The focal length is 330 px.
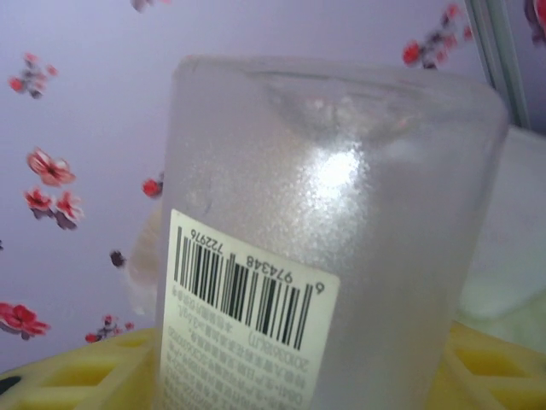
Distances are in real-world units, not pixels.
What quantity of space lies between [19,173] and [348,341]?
0.651 meters

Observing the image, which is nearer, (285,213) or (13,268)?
(285,213)

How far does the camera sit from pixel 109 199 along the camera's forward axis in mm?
575

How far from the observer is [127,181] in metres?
0.564

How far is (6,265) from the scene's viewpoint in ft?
2.013

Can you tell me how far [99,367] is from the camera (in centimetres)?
6.7

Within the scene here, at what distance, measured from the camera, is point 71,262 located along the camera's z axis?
2.059 feet

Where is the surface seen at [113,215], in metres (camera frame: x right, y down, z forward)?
(-0.291, 0.018, 0.591)

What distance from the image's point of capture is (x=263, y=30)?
0.475m

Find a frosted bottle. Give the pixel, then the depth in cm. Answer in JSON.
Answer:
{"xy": [324, 231], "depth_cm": 5.0}

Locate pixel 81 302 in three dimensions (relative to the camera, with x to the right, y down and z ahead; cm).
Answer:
(-39.9, 20.0, 67.7)

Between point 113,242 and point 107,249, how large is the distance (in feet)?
0.073

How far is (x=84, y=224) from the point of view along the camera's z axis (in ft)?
1.942

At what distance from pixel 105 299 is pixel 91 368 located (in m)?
0.708

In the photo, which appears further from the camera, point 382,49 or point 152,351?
point 382,49

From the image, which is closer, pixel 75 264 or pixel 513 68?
pixel 513 68

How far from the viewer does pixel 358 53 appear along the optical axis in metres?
0.506

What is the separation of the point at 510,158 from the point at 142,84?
0.524 m
